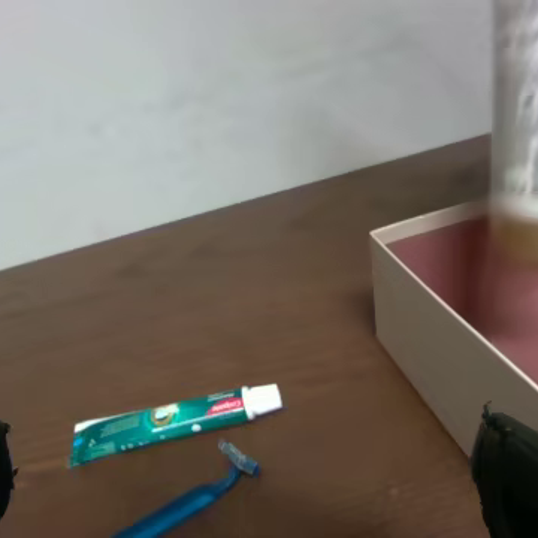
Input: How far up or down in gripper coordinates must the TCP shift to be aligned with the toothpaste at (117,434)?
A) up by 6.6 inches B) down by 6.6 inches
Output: B) down by 6.6 inches
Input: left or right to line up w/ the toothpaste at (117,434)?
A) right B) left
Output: B) left
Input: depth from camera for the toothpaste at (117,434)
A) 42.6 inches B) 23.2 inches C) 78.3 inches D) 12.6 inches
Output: D) 12.6 inches
